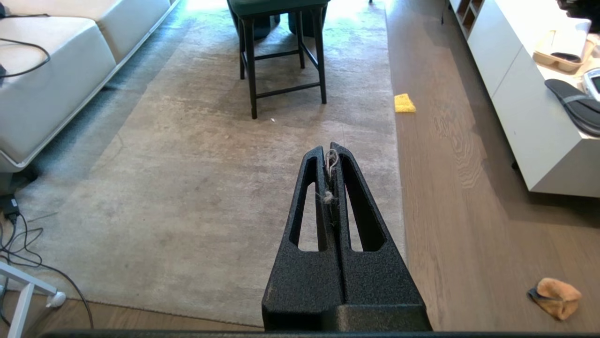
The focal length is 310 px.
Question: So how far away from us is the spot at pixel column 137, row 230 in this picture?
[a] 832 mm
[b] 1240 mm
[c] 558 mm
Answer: b

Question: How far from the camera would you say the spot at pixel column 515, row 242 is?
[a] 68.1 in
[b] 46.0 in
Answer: b

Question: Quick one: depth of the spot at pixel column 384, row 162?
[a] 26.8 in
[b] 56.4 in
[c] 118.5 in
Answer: b

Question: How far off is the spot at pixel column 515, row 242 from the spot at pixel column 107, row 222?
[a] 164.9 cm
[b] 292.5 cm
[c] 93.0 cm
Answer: a

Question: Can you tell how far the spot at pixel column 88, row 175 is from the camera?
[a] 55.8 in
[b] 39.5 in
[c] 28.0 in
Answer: a

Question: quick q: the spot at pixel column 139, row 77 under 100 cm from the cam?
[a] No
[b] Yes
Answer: a

